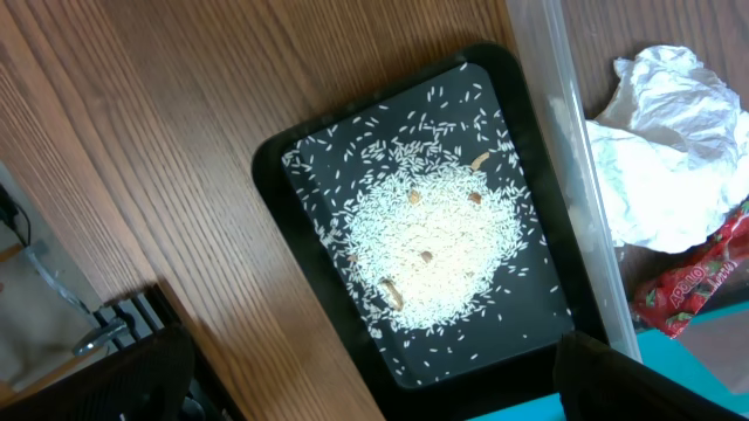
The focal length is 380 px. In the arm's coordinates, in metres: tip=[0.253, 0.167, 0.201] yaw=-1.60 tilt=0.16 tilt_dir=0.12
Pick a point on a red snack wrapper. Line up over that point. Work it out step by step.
Red snack wrapper: pixel (672, 297)
Where the gripper would land: (382, 177)
Offset right in the picture ~ 0.210 m
Offset up in the picture ~ -0.077 m
Picture right, in the arm's axes = (cos(yaw), sin(yaw)) = (cos(-1.60), sin(-1.60)) = (-0.029, -1.000)
Picture up, in the arm's axes = (-sin(yaw), cos(yaw)) = (1.000, -0.029)
Move = offset right * picture right + offset up * picture up = 0.210 * (-0.029, -1.000) + (-0.077) * (1.000, -0.029) = (-0.083, -0.208) m
Goal = tip + move = (0.253, 0.167) + (-0.083, -0.208) = (0.170, -0.041) m
Length of the move = sqrt((-0.083)**2 + (-0.208)**2) = 0.224 m
Already lined up (within 0.02 m)? 0.224 >= 0.02, so no
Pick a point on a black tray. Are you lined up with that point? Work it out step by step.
Black tray: pixel (521, 337)
Where the gripper would land: (382, 177)
Offset right in the picture ~ 0.124 m
Offset up in the picture ~ -0.141 m
Picture right, in the arm's axes = (cos(yaw), sin(yaw)) = (cos(-1.60), sin(-1.60)) = (-0.029, -1.000)
Picture up, in the arm's axes = (-sin(yaw), cos(yaw)) = (1.000, -0.029)
Move = offset right * picture right + offset up * picture up = 0.124 * (-0.029, -1.000) + (-0.141) * (1.000, -0.029) = (-0.145, -0.120) m
Goal = tip + move = (0.253, 0.167) + (-0.145, -0.120) = (0.108, 0.047) m
Length of the move = sqrt((-0.145)**2 + (-0.120)**2) = 0.188 m
Lined up (within 0.02 m)? 0.188 >= 0.02, so no
